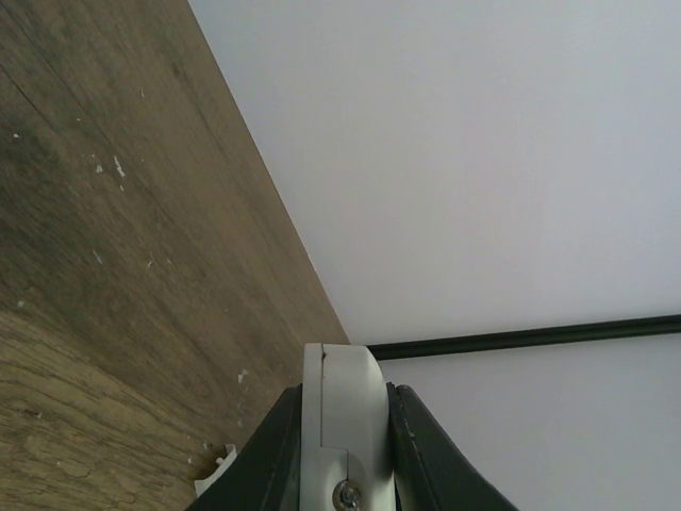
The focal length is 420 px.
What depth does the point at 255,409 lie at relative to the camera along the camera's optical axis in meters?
0.446

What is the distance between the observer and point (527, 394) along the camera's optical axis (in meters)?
0.872

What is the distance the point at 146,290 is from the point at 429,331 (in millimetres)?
745

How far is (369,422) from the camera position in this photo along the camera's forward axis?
8.0 cm

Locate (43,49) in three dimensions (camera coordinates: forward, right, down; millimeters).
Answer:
(245, -179, -124)

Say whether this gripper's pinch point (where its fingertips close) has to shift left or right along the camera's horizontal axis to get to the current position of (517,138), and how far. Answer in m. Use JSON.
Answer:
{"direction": "right", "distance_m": 0.242}

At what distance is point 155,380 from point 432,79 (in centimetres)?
45.7

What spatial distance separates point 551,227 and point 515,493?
490 millimetres

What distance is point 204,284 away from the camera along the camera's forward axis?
383 mm

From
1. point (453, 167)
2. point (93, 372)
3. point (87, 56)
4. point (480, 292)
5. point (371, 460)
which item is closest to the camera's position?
point (371, 460)

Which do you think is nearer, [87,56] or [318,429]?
[318,429]

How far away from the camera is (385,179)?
2.096 ft

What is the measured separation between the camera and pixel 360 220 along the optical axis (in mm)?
702

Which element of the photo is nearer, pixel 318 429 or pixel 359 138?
pixel 318 429

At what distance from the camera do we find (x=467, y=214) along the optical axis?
68.9 centimetres

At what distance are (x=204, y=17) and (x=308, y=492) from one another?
0.528m

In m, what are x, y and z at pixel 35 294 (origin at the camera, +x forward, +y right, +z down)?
(0.218, -0.164, 0.019)

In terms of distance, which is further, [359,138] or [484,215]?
[484,215]

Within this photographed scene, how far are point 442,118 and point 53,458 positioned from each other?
1.757 feet

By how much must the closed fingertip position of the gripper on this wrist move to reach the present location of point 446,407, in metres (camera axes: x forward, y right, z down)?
(0.801, 0.218, 0.284)

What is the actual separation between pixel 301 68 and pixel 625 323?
85.6 cm

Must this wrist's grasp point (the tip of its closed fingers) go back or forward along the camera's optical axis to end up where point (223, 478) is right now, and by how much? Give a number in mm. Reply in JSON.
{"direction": "back", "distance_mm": 37}

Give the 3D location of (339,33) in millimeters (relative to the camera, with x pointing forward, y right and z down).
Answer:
(483, -6, -263)

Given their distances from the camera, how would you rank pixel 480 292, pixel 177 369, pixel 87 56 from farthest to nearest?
pixel 480 292
pixel 177 369
pixel 87 56

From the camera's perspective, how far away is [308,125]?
0.572 meters

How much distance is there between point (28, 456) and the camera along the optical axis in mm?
202

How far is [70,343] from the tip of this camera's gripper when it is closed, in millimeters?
210
